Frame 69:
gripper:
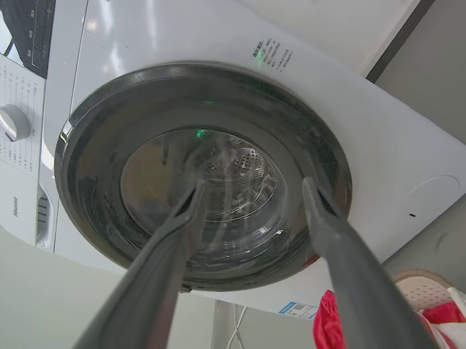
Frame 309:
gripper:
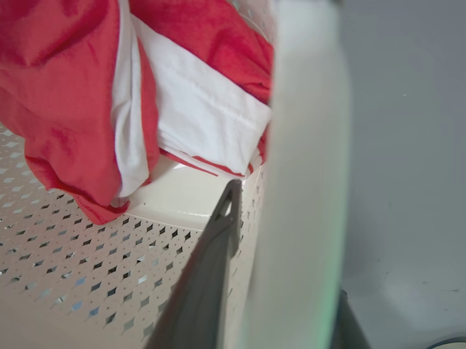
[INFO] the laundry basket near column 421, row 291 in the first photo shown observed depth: 37.1 cm
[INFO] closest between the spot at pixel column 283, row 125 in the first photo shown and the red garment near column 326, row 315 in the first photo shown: the spot at pixel column 283, row 125 in the first photo shown
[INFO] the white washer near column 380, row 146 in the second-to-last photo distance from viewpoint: 38.6 cm
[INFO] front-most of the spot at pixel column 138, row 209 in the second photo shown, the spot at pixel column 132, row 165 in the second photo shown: the spot at pixel column 132, row 165 in the second photo shown
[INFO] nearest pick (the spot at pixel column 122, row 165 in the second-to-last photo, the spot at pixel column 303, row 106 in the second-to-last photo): the spot at pixel column 303, row 106 in the second-to-last photo
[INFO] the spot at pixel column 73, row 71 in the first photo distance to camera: 35.9 cm
